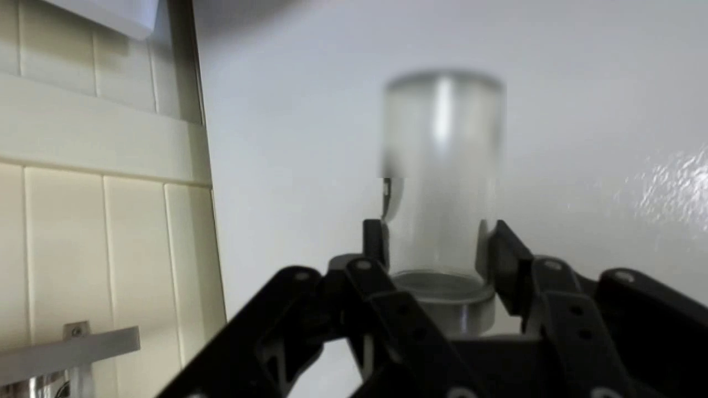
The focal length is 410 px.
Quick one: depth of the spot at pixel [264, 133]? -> 0.566 metres
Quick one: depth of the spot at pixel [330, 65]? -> 0.506 metres
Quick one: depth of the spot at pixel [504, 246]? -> 0.145 metres
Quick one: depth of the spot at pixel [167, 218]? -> 0.574 metres
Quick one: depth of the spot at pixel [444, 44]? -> 0.425 metres
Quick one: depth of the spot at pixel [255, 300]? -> 0.107 metres
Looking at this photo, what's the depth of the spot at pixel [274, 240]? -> 0.549 metres
